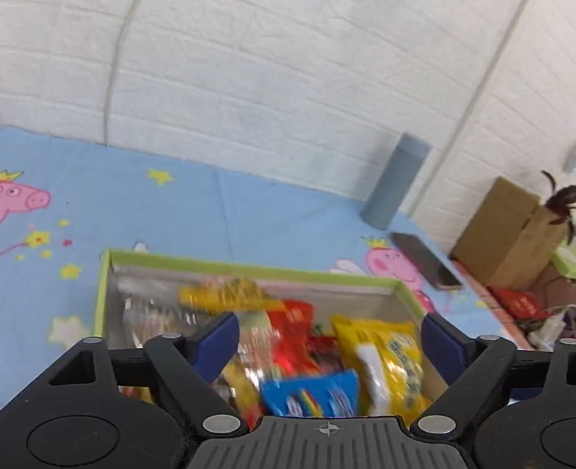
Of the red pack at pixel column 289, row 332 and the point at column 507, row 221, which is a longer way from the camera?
the point at column 507, row 221
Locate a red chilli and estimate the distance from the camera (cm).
red chilli not found
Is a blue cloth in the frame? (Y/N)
Y
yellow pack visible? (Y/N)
Y
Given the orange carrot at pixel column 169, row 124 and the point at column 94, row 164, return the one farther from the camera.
not in this picture
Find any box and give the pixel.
column 103, row 288
